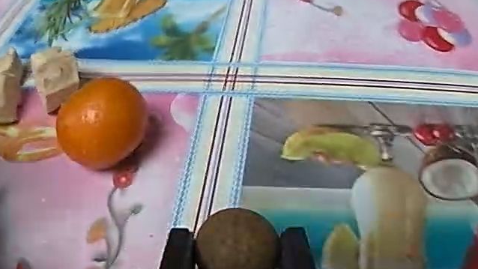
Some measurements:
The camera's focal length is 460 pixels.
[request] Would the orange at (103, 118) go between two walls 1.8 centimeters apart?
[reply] No
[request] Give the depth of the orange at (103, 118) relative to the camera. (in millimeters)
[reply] 156 millimeters, roughly.
